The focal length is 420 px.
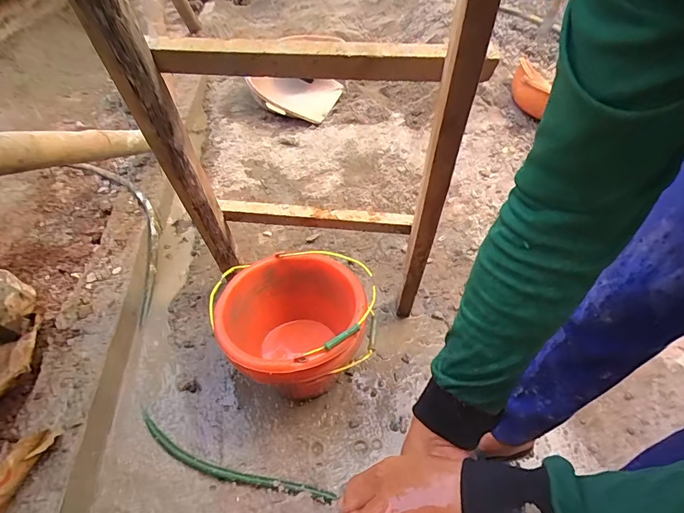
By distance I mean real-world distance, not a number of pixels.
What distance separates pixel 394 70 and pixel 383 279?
0.73m

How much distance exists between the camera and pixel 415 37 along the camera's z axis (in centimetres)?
229.4

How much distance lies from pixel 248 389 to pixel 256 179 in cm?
79.4

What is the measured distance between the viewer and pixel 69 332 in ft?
3.16

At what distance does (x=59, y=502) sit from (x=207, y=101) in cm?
159.9

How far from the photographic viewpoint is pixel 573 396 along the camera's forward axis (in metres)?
0.70

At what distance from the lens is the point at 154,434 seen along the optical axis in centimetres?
91.0

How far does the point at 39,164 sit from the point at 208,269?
1.589 feet

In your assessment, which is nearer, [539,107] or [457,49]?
[457,49]

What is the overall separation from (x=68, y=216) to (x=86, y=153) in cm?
37.8

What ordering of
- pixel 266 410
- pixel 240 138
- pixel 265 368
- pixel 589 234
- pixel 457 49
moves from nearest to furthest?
pixel 589 234
pixel 457 49
pixel 265 368
pixel 266 410
pixel 240 138

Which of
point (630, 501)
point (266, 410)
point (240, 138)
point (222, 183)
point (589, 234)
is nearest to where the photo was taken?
point (630, 501)

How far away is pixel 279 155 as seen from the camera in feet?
5.30

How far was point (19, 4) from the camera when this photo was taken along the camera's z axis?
1.69m

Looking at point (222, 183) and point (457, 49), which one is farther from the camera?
point (222, 183)

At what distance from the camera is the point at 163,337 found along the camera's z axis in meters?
1.08

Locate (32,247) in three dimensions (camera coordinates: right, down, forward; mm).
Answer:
(-865, -26, 1172)

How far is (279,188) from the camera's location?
1492 mm

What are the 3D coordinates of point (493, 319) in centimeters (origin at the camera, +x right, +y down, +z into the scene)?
(13.1, 5.4, 36.2)

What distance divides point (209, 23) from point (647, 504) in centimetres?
290.5

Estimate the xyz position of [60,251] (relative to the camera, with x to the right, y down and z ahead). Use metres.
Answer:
(-0.778, -0.013, 1.155)

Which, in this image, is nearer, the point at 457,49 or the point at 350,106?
the point at 457,49

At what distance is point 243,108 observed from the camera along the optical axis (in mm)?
1839
